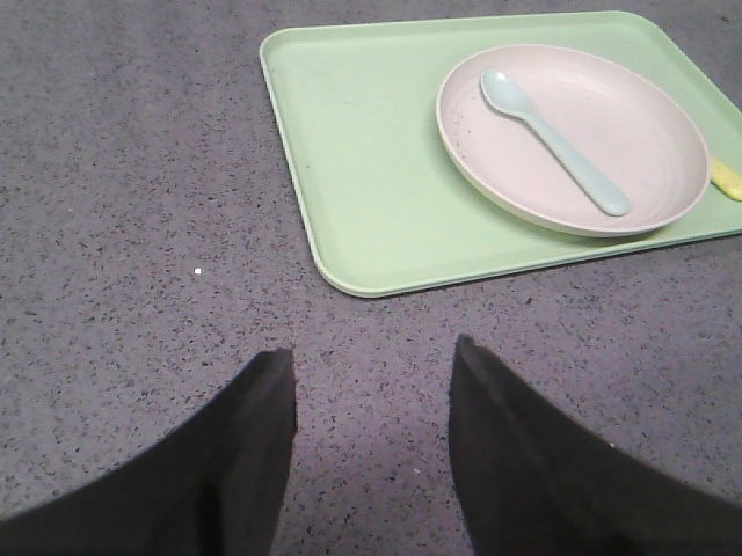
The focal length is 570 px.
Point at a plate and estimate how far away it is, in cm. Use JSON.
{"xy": [615, 115], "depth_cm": 45.5}
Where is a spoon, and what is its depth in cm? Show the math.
Position in the image: (506, 97)
Edge pixels: (482, 75), (626, 211)
Span in pixels = sqrt((626 - 482)^2 + (211 - 75)^2) = 198 px
Physical span: about 15.4 cm
Distance from the camera = focal length * physical span / span in pixels = 570 * 15.4 / 198 = 44.3 cm
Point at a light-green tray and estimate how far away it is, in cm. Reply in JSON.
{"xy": [395, 222], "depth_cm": 37.2}
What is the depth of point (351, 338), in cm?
32.0
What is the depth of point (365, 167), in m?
0.400
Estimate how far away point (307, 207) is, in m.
0.370
